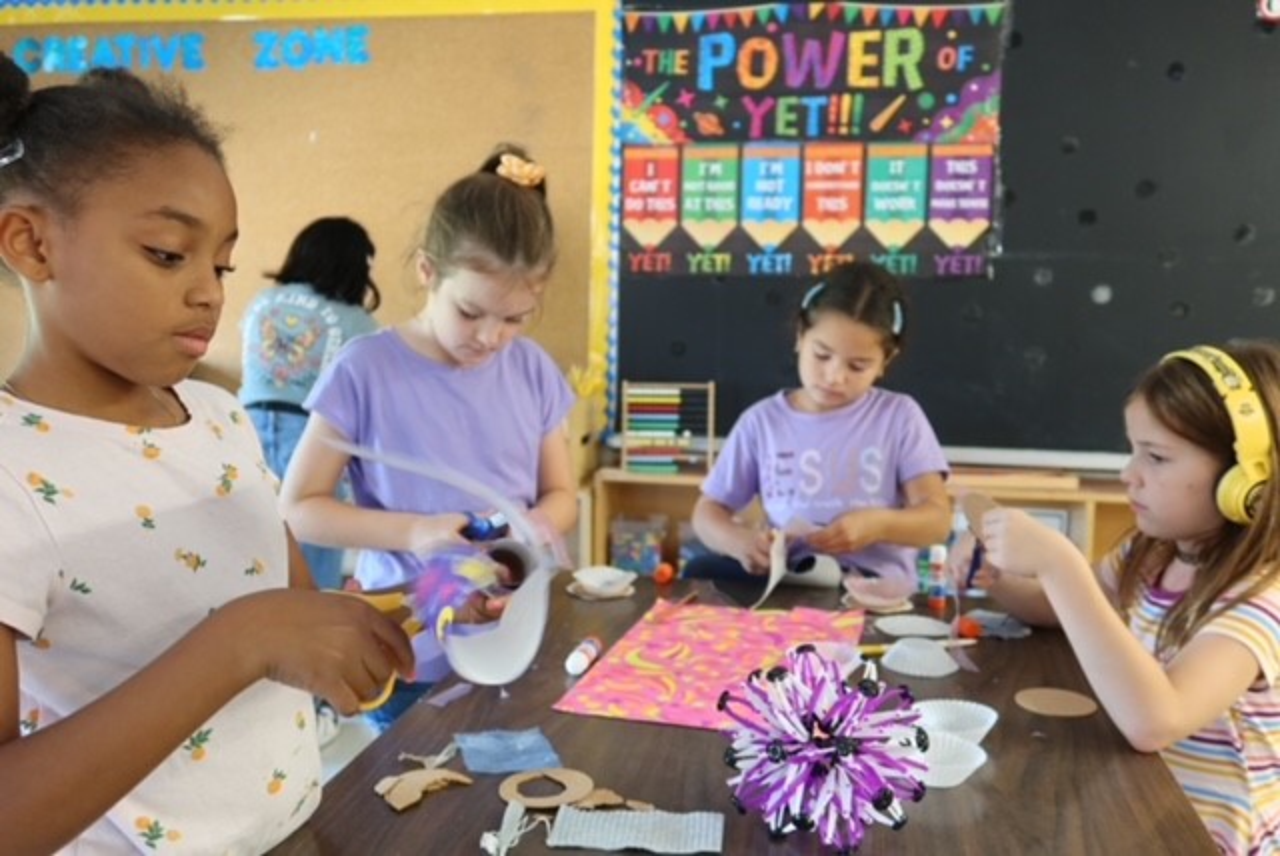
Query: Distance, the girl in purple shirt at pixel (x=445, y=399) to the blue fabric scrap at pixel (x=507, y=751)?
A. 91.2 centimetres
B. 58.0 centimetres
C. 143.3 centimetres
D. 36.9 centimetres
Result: B. 58.0 centimetres
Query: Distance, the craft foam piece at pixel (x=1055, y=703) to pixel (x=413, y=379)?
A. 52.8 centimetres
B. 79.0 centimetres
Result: B. 79.0 centimetres
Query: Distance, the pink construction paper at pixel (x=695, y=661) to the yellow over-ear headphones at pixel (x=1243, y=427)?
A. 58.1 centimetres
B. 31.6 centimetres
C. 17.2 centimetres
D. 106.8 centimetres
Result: A. 58.1 centimetres
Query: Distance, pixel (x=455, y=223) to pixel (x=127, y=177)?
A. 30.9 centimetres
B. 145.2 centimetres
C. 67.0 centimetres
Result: C. 67.0 centimetres
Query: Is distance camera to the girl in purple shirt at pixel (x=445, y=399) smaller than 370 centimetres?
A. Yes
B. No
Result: A. Yes
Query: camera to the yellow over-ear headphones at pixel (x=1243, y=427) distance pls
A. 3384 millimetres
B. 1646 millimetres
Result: B. 1646 millimetres
